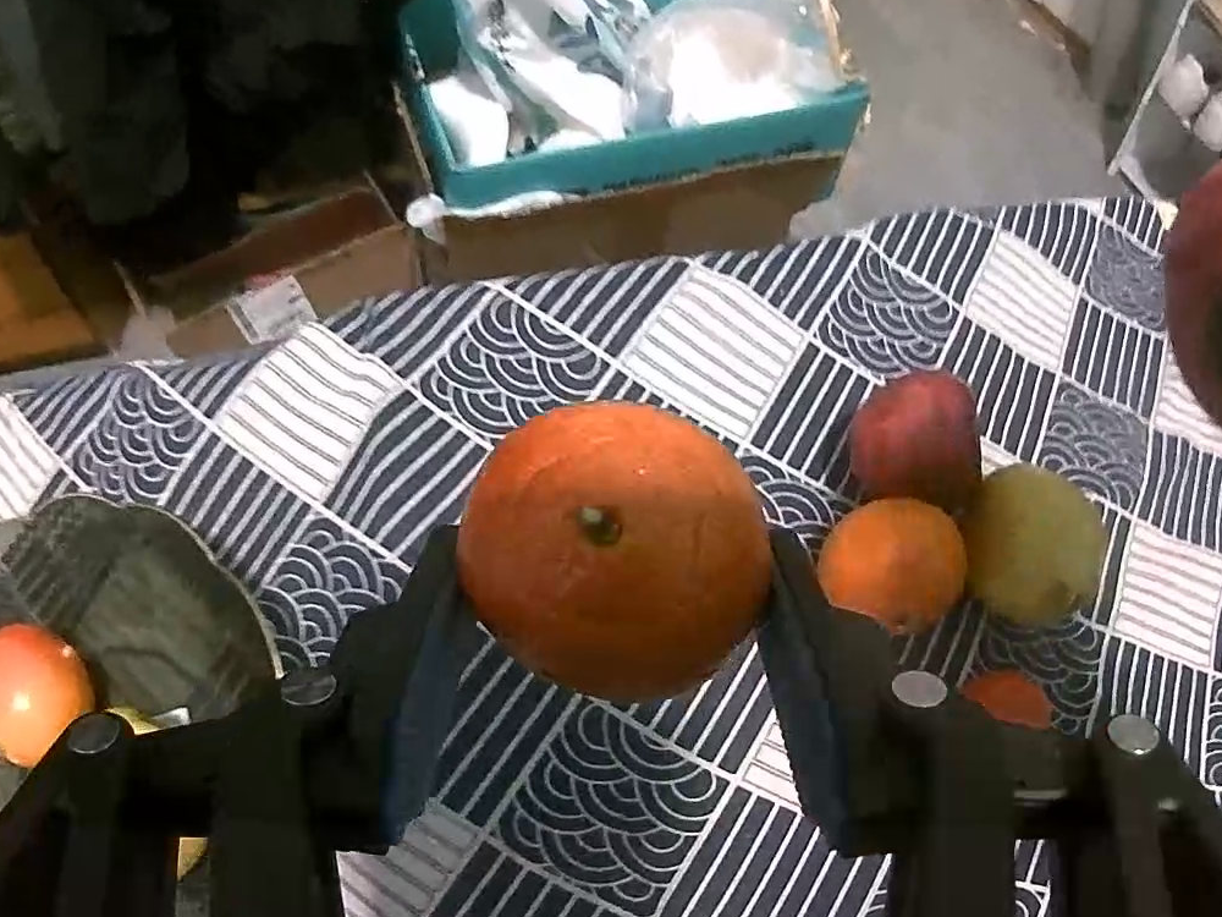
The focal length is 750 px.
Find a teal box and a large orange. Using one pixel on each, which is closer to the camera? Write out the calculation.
Teal box: at (651, 150), depth ≈ 53.2 cm
Large orange: at (615, 548), depth ≈ 9.0 cm
Depths: 9.0 < 53.2
Closer to the camera: large orange
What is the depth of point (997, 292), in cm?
41.8
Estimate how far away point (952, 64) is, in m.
1.32
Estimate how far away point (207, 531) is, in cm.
31.2
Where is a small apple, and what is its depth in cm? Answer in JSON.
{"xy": [914, 438], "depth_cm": 30.2}
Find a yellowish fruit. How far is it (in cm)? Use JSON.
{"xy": [1036, 542], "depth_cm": 27.6}
